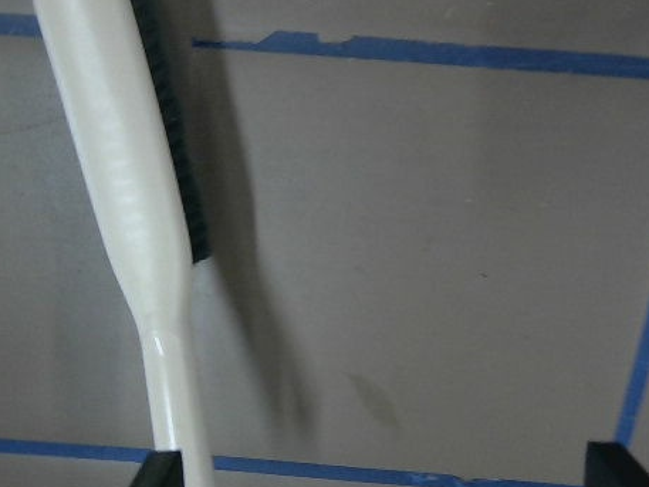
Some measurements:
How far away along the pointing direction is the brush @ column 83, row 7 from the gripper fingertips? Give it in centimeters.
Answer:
16.0 centimeters
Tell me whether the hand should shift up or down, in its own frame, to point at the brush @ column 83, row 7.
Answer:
up
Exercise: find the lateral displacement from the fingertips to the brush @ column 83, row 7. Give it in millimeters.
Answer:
127 millimeters left
